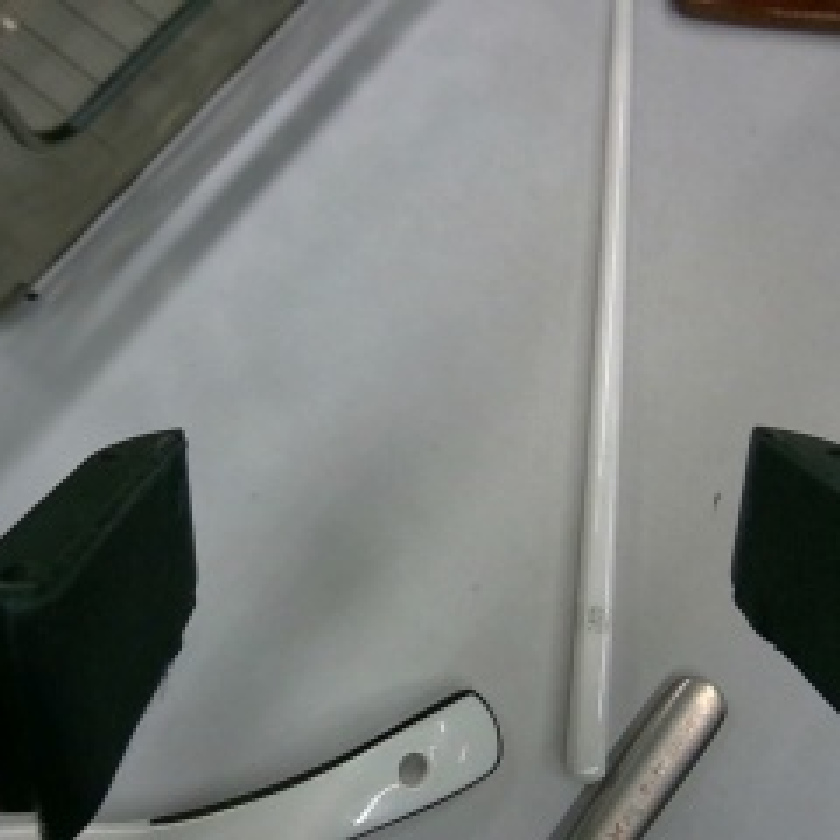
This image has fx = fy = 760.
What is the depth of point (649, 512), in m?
0.169
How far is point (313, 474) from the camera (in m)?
0.164
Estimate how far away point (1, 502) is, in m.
0.158
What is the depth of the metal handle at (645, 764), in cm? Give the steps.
Real size: about 1.3 cm
Opposite edges: (624, 749), (675, 786)
Size in pixels = sqrt((675 - 624)^2 + (786 - 749)^2) = 63 px
Distance from the camera = focal length * real size / size in pixels = 760 * 1.3 / 63 = 15.7 cm
